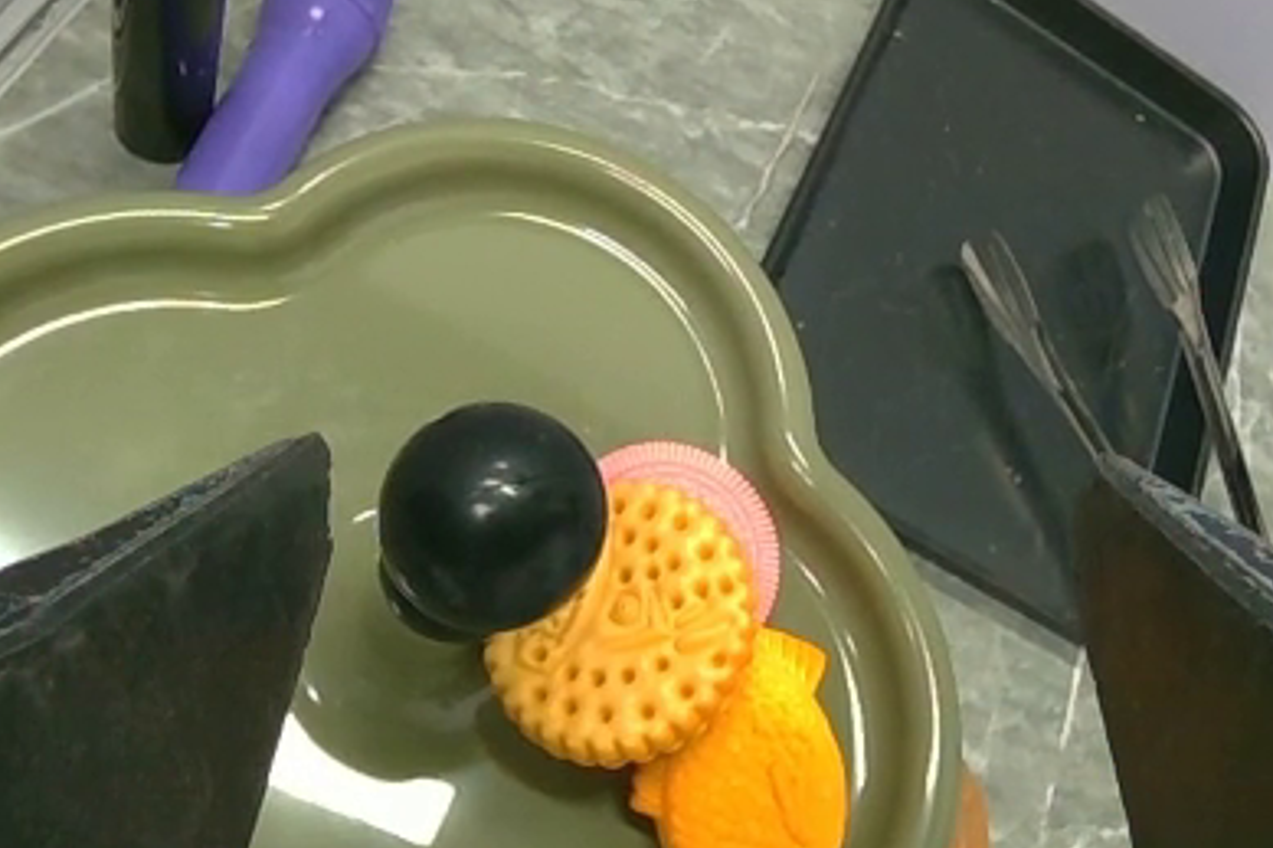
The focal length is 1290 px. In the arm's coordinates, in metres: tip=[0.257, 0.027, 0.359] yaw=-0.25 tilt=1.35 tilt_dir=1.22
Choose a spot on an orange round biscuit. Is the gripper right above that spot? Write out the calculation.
Orange round biscuit: at (616, 676)
Spot straight below the gripper: (628, 527)
Offset right in the image ≈ 0.015 m
Offset up in the image ≈ -0.011 m
Image right, in the arm's axes = (cos(yaw), sin(yaw)) = (cos(-0.25), sin(-0.25)) = (0.969, -0.247)
Image up, in the arm's axes = (-sin(yaw), cos(yaw)) = (0.247, 0.969)
Move = offset right · image right + offset up · image up = 0.015 · (0.969, -0.247) + (-0.011) · (0.247, 0.969) = (0.012, -0.014) m
Goal = tip + move = (0.257, 0.027) + (0.012, -0.014) = (0.269, 0.013) m
Distance to move = √(0.012² + (-0.014)²) = 0.018 m
Lined up (within 0.02 m)? 0.018 < 0.02, so yes
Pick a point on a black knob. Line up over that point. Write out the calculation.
Black knob: at (495, 496)
Spot straight below the gripper: (628, 527)
Offset right in the image ≈ -0.020 m
Offset up in the image ≈ 0.000 m
Image right, in the arm's axes = (cos(yaw), sin(yaw)) = (cos(-0.25), sin(-0.25)) = (0.969, -0.247)
Image up, in the arm's axes = (-sin(yaw), cos(yaw)) = (0.247, 0.969)
Move = offset right · image right + offset up · image up = -0.020 · (0.969, -0.247) + 0.000 · (0.247, 0.969) = (-0.019, 0.005) m
Goal = tip + move = (0.257, 0.027) + (-0.019, 0.005) = (0.238, 0.032) m
Distance to move = √((-0.019)² + 0.005²) = 0.01965 m
Lined up to begin with (within 0.02 m)? 0.01965 < 0.02, so yes
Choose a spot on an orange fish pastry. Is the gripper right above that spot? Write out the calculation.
Orange fish pastry: at (747, 807)
Spot straight below the gripper: (628, 527)
Offset right in the image ≈ 0.041 m
Offset up in the image ≈ -0.029 m
Image right, in the arm's axes = (cos(yaw), sin(yaw)) = (cos(-0.25), sin(-0.25)) = (0.969, -0.247)
Image up, in the arm's axes = (-sin(yaw), cos(yaw)) = (0.247, 0.969)
Move = offset right · image right + offset up · image up = 0.041 · (0.969, -0.247) + (-0.029) · (0.247, 0.969) = (0.033, -0.038) m
Goal = tip + move = (0.257, 0.027) + (0.033, -0.038) = (0.290, -0.011) m
Distance to move = √(0.033² + (-0.038)²) = 0.050 m
Lined up (within 0.02 m)? 0.050 ≥ 0.02, so no
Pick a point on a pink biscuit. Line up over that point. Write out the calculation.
Pink biscuit: at (669, 463)
Spot straight below the gripper: (628, 527)
Offset right in the image ≈ 0.028 m
Offset up in the image ≈ 0.034 m
Image right, in the arm's axes = (cos(yaw), sin(yaw)) = (cos(-0.25), sin(-0.25)) = (0.969, -0.247)
Image up, in the arm's axes = (-sin(yaw), cos(yaw)) = (0.247, 0.969)
Move = offset right · image right + offset up · image up = 0.028 · (0.969, -0.247) + 0.034 · (0.247, 0.969) = (0.036, 0.026) m
Goal = tip + move = (0.257, 0.027) + (0.036, 0.026) = (0.293, 0.053) m
Distance to move = √(0.036² + 0.026²) = 0.044 m
Lined up to begin with (within 0.02 m)? 0.044 ≥ 0.02, so no
